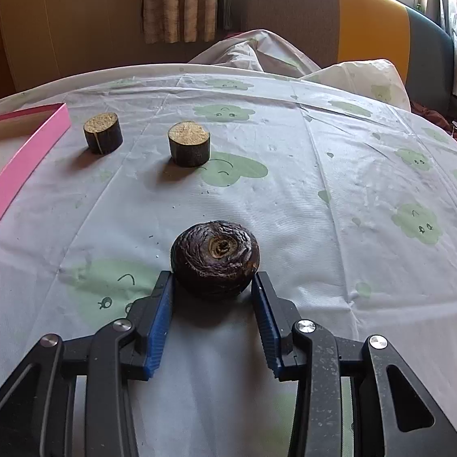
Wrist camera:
**Question:** gripper aperture needed for the dark wrinkled round fruit near (215, 257) in inches?
**Answer:** 1.7

**Question:** As seen in the photo, which lies farther from the camera: the dark wrinkled round fruit near (215, 257) or the tray near (28, 131)?
**Answer:** tray

